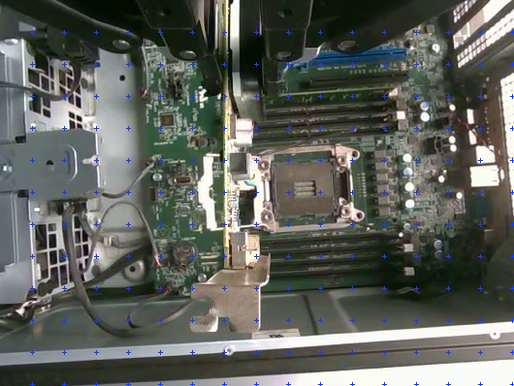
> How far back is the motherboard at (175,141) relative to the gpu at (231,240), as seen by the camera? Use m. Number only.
0.212
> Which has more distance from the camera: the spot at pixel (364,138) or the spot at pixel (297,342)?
spot at pixel (364,138)
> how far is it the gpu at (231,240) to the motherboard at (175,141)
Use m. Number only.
0.231
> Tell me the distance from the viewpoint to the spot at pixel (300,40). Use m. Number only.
0.098
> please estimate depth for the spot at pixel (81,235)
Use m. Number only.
0.350
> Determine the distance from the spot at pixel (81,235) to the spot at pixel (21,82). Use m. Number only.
0.139
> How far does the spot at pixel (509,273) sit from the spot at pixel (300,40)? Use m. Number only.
0.259
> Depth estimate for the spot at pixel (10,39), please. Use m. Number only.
0.281
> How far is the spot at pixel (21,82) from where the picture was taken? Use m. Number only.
0.281
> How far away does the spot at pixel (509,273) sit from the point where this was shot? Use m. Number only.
0.267
